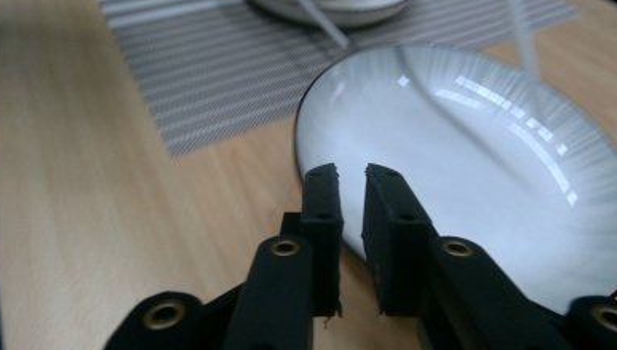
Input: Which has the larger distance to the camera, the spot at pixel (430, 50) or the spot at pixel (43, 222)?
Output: That's the spot at pixel (430, 50).
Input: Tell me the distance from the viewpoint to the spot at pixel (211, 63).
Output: 264 millimetres from the camera.
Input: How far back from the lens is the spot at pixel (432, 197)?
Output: It's 194 millimetres away.
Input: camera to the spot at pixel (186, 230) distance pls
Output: 182 millimetres, roughly.
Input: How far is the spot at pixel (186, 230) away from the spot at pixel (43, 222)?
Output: I get 71 millimetres.
